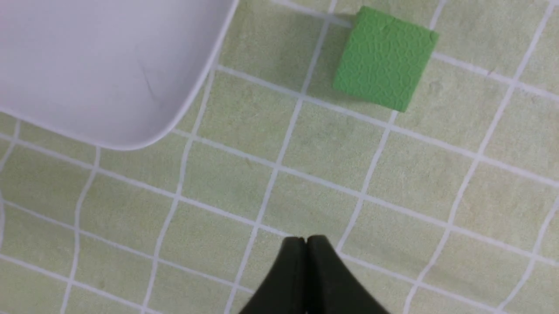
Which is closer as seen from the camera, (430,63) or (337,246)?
(430,63)

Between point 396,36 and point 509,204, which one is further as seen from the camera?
point 509,204

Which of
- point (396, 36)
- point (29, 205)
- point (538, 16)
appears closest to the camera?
point (396, 36)

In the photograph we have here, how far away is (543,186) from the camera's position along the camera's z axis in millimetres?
205

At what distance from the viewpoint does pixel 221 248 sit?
227 mm

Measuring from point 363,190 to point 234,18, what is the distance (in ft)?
0.365

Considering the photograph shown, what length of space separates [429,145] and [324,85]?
0.206 ft

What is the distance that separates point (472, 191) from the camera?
0.209 metres

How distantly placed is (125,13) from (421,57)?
144mm

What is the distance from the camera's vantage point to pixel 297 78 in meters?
0.203

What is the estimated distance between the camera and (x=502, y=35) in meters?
0.191

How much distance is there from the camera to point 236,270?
229 mm

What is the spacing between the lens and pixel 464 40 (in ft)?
0.632

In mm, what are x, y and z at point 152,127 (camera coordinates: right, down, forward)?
(-66, -18, 195)

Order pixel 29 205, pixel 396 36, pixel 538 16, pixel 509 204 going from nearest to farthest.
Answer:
pixel 396 36, pixel 538 16, pixel 509 204, pixel 29 205

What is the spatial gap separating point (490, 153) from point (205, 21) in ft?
0.519

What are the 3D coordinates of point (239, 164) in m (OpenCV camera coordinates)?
(-0.026, 0.000, 0.216)

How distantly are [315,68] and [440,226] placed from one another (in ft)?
0.353

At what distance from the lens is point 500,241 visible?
21.3 cm

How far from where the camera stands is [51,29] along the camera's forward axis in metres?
0.205

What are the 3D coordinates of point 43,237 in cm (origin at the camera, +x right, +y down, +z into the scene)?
(-14.4, 4.4, 23.5)

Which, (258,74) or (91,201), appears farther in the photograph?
(91,201)

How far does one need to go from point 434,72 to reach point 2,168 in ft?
0.797
